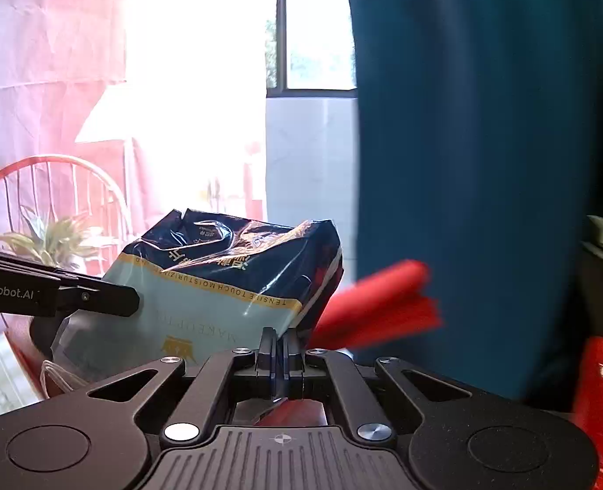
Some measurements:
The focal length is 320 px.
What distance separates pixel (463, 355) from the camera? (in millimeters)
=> It's about 382 millimeters away.
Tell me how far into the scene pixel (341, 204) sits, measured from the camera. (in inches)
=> About 81.3 inches.
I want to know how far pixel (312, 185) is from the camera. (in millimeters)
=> Around 2070 millimeters.
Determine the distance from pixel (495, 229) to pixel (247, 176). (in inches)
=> roughly 32.7 inches
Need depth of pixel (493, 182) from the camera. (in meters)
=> The camera is 0.293 meters from pixel (493, 182).
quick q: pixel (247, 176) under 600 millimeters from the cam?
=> no
